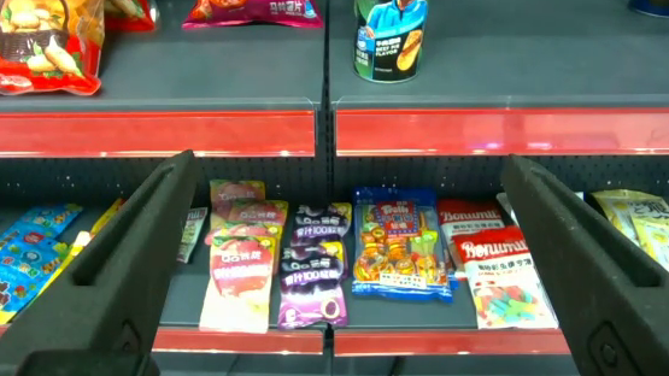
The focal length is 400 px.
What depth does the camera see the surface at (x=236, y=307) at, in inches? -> 24.5 inches
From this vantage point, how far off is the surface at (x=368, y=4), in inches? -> 13.0 inches
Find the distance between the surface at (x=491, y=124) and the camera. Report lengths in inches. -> 13.2 inches
